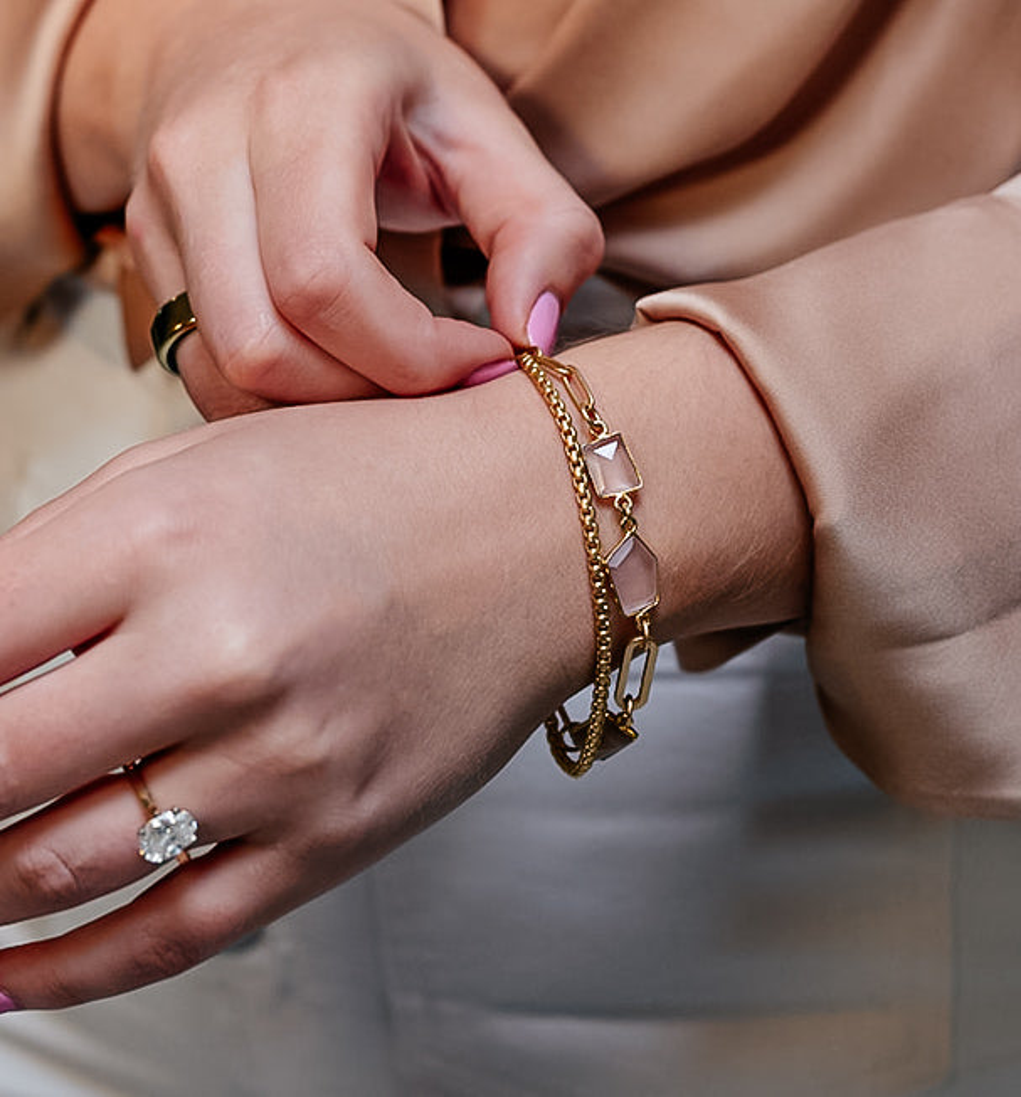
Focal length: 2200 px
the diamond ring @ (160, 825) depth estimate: 346 millimeters.
